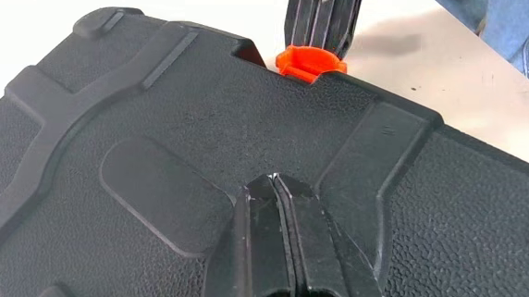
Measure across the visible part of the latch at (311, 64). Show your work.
Actual size ≈ 2.7 cm
Endpoints: (275, 59), (347, 70)
Size in pixels = sqrt((347 - 275)^2 + (70 - 59)^2) = 73 px
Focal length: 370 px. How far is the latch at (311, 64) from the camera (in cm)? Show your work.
Distance from the camera = focal length * actual size / size in pixels = 370 * 2.7 / 73 = 13.7 cm
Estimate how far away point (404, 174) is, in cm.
10.2
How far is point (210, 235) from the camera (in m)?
0.10
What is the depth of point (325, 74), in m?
0.13
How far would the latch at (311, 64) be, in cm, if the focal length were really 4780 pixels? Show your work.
Distance from the camera = focal length * actual size / size in pixels = 4780 * 2.7 / 73 = 176.8 cm
